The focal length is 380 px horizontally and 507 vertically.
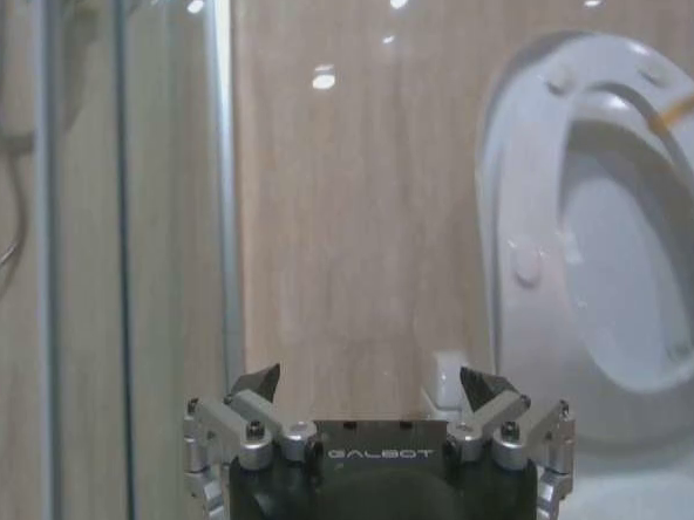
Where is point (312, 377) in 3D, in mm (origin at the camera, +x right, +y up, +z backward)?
(-75, -193, -836)

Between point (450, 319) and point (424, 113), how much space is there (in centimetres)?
34.9

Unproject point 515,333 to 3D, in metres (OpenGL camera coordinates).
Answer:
(0.195, -0.064, -0.438)

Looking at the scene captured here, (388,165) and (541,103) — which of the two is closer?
(541,103)

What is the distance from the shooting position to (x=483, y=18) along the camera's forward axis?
857 millimetres

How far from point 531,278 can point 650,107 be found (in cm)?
26.1

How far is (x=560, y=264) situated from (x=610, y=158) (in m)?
0.194

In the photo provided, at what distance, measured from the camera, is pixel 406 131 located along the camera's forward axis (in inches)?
33.31

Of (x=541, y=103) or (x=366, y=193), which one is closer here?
(x=541, y=103)

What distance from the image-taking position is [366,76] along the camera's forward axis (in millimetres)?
853

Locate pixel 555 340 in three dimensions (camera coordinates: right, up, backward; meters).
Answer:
(0.242, -0.070, -0.436)

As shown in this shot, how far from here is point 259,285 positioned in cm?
84.8

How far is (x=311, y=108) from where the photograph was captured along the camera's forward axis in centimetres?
85.3

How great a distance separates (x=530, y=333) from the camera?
436 millimetres

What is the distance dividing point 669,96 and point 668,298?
208mm

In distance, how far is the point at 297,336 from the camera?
0.839m

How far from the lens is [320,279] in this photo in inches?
33.25

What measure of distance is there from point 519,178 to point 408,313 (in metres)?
0.426

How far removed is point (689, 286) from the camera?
518 millimetres

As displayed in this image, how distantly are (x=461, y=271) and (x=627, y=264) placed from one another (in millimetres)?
346

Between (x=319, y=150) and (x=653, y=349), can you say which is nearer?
(x=653, y=349)
